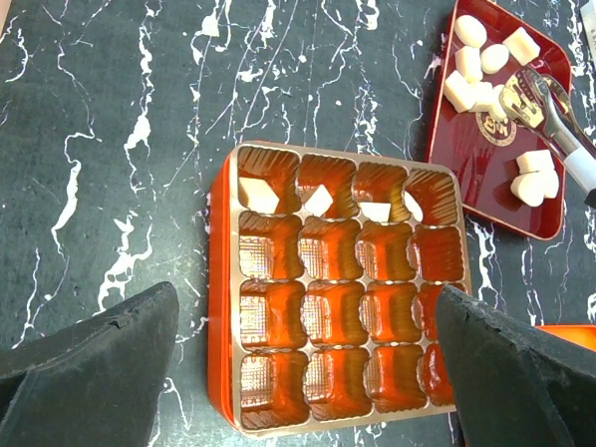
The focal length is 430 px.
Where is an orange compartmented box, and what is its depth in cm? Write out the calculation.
Pixel: (327, 283)
Opposite edges: (338, 426), (341, 153)
Size in the image = √((341 − 338)² + (426 − 153)²) = 273 px
Actual size ≈ 17.8 cm
Depth = focal length × actual size ÷ size in the image = 430 × 17.8 ÷ 273 = 28.0 cm
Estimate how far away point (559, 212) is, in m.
0.435
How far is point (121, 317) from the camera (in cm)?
10.8
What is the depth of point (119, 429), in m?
0.103
